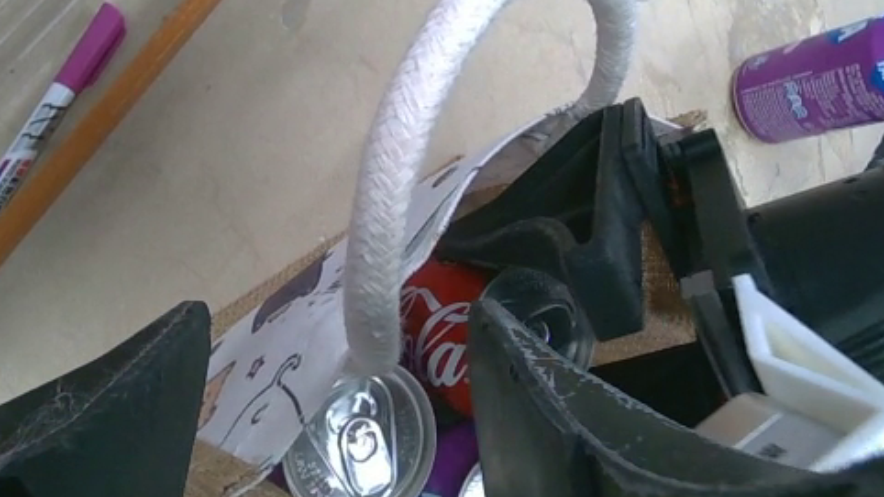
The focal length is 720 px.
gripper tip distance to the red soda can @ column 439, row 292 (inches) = 4.0
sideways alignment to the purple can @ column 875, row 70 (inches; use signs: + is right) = 11.9
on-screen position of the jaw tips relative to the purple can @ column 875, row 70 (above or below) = below
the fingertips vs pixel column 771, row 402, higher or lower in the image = higher
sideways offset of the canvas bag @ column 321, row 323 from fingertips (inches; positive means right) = -0.3
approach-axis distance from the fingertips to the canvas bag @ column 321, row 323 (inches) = 1.2
